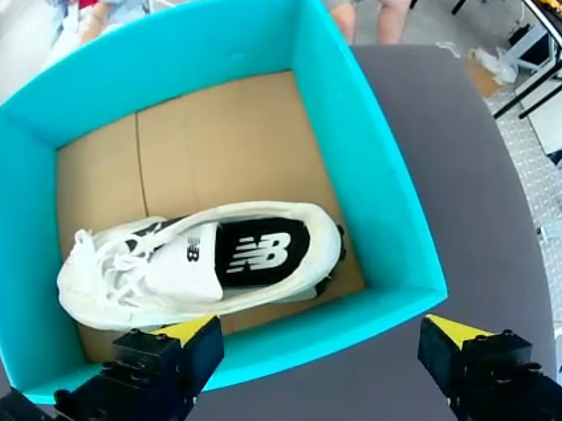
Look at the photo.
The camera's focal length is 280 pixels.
Can you see whether pixel (x=357, y=350) or pixel (x=145, y=125) is farther from the camera?
pixel (x=145, y=125)
What's the z-distance of pixel (x=457, y=142) from the camera?
33.6 centimeters
Please determine how far apart pixel (x=557, y=287) and pixel (x=483, y=68) are.
145.1 centimeters
please estimate depth for pixel (x=241, y=257)
24.4 centimeters
Please tell me the depth of pixel (x=98, y=201) as seen from the camera.
28.9 centimeters
How distant is pixel (x=98, y=201) from pixel (x=145, y=125)?
10.9 centimeters
What distance separates pixel (x=557, y=287) from the camera?
104.0 centimeters
Distance of pixel (x=483, y=68) from the lens?
112.1 centimeters
